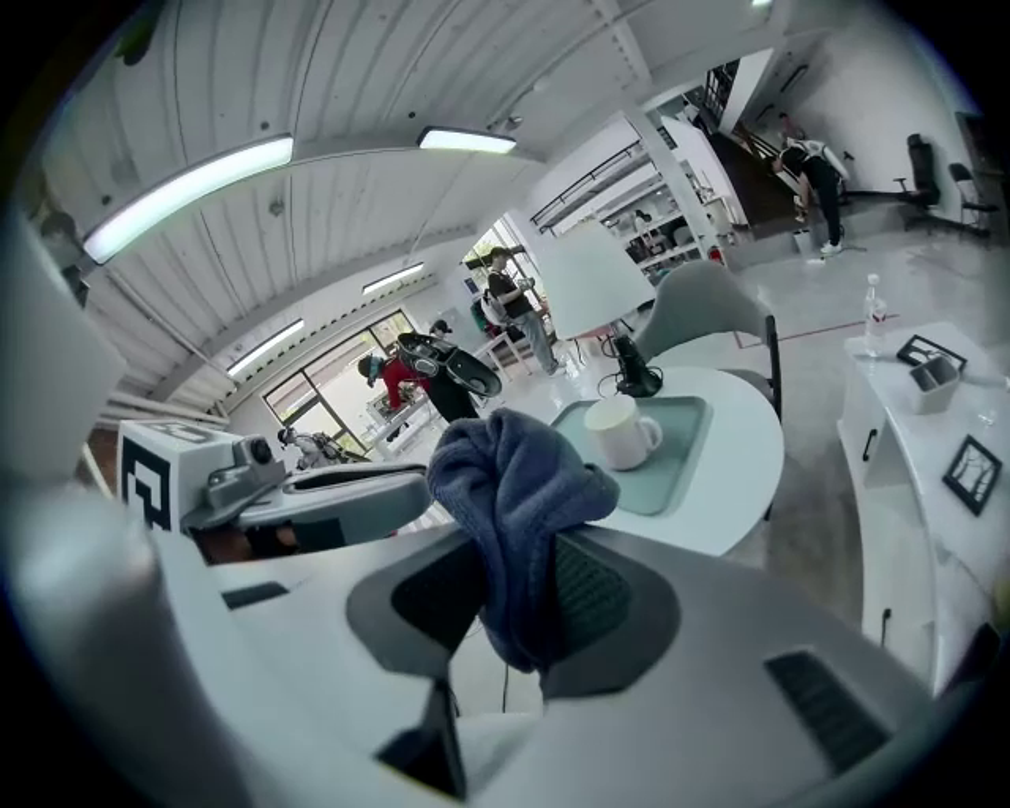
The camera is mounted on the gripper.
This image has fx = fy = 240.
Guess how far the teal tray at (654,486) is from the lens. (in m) Roughly 0.288m.
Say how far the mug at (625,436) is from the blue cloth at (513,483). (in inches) Roughly 10.7in.
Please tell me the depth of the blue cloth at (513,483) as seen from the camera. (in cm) Roughly 9.5cm.
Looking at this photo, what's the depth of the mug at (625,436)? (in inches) Roughly 12.4in.
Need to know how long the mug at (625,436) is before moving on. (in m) Roughly 0.113m.
